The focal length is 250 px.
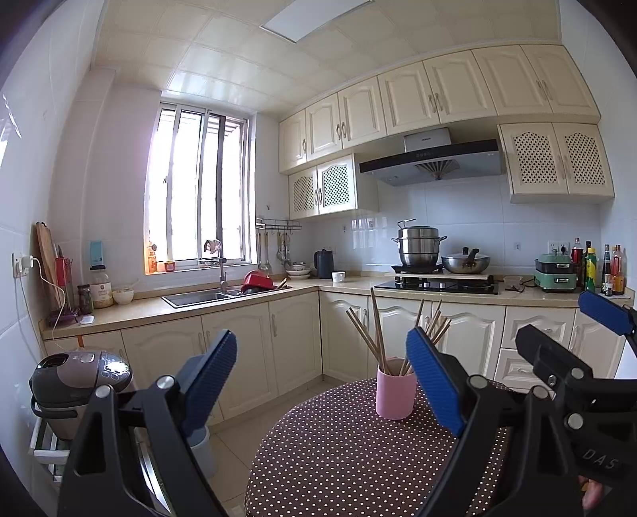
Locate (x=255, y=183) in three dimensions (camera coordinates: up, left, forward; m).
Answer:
(0.723, 0.561, 1.983)

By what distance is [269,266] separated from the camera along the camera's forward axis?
6.874ft

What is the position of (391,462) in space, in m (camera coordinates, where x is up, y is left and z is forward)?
(-0.315, -0.114, 0.290)

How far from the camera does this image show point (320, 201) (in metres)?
2.01

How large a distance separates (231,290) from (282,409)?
2.852 feet

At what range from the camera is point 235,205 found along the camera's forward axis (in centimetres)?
196.5

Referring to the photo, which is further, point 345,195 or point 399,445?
point 345,195

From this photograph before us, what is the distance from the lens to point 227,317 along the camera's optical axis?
47.43 inches

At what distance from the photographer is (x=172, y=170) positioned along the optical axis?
4.908 ft

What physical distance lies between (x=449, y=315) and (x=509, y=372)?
0.48 m

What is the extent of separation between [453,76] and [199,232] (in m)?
2.10

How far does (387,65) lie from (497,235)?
1.43 m

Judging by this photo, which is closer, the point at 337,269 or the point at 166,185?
the point at 166,185

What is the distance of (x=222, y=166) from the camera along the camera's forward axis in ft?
6.11

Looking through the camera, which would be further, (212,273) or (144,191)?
(212,273)

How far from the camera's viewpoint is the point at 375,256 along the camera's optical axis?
206.2 cm

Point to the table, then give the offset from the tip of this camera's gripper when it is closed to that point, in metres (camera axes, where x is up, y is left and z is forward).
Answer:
[339,457], offset (-0.282, -0.030, 0.186)

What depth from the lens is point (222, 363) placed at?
10.3 centimetres
